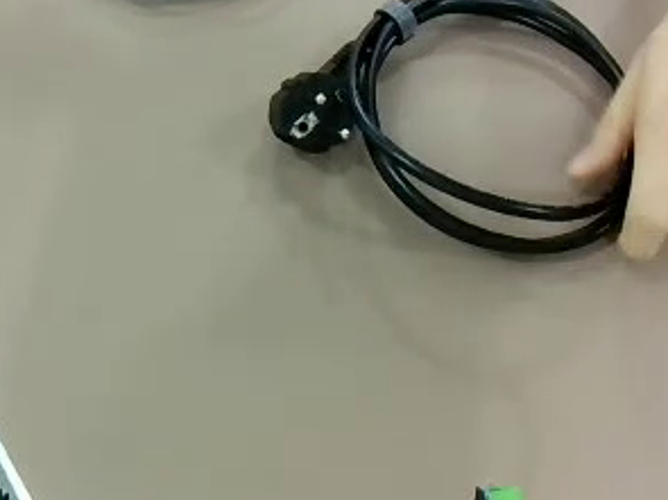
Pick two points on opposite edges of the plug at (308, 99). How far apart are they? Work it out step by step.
Physical span ≈ 3.5 cm
Edges: (269, 102), (344, 97)
Apparent span = √((344 - 269)² + (102 - 97)²) = 75 px
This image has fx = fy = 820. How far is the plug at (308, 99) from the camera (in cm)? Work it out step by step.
Distance from the camera = focal length · physical span / apparent span = 820 · 3.5 / 75 = 38.3 cm
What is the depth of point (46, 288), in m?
0.38
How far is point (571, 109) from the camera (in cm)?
38.1
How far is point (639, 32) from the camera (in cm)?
39.5
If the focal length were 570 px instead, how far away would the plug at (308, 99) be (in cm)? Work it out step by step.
Distance from the camera = focal length · physical span / apparent span = 570 · 3.5 / 75 = 26.6 cm
